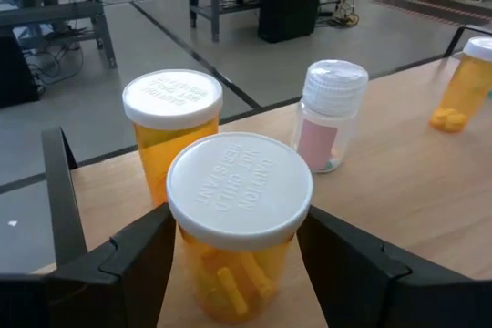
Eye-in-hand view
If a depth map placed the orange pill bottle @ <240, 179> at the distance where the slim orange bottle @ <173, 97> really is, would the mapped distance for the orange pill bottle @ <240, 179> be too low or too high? too high
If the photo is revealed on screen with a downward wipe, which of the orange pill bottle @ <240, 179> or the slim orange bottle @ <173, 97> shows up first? the slim orange bottle
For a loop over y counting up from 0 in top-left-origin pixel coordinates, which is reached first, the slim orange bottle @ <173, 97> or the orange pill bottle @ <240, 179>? the slim orange bottle
